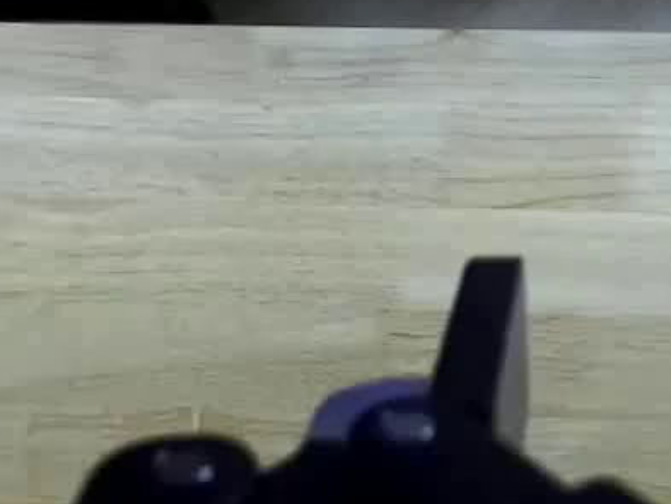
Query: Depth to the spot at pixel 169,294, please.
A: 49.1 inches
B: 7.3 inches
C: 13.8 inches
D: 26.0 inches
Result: D
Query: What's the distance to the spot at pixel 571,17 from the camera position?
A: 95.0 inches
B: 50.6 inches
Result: B
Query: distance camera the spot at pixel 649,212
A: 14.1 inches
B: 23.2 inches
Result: B
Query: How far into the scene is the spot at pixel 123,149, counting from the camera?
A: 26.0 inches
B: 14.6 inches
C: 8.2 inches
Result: A
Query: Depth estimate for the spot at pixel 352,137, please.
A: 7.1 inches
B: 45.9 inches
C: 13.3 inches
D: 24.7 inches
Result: D
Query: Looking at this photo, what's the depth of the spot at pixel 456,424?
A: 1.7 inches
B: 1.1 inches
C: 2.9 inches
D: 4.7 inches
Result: D
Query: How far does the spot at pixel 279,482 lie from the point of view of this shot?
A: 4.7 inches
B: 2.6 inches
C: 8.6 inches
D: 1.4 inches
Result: A
